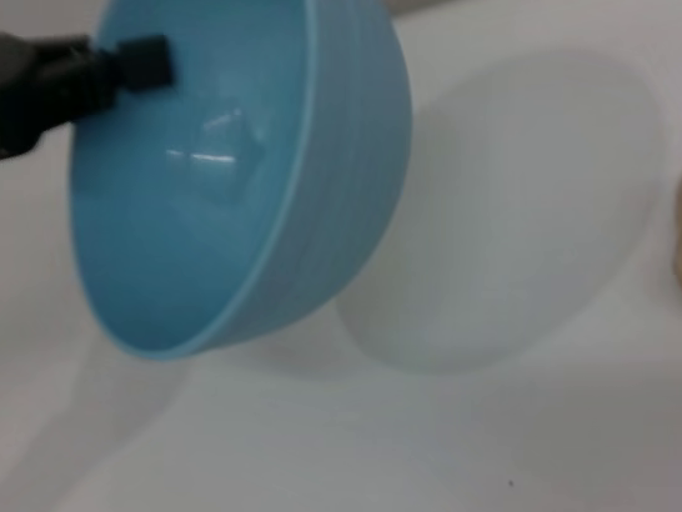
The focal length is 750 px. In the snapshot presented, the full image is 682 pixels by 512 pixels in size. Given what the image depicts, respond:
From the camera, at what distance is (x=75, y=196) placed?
315mm

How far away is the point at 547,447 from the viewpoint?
10.18 inches

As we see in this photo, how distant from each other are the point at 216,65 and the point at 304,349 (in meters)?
0.129

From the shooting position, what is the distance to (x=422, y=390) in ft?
0.978

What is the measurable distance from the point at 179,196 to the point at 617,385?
18.4 centimetres

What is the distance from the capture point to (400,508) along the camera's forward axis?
281 mm

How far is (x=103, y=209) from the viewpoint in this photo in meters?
0.314

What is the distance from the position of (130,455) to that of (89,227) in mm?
128

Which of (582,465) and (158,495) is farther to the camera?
(158,495)

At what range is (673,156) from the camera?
0.286 m

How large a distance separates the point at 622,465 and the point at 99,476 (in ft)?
0.844

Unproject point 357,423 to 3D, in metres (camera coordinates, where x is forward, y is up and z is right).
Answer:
(0.307, -0.068, 0.007)

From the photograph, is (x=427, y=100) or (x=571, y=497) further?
(x=427, y=100)

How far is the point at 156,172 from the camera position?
1.038 ft

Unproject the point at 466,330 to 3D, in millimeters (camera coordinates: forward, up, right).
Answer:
(299, -29, 50)

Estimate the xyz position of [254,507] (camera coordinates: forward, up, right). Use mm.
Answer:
(318, -105, -36)

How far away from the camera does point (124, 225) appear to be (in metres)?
0.312

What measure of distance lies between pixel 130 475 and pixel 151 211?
0.139 m

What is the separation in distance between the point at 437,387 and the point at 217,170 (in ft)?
0.414

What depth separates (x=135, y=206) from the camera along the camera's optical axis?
1.032ft
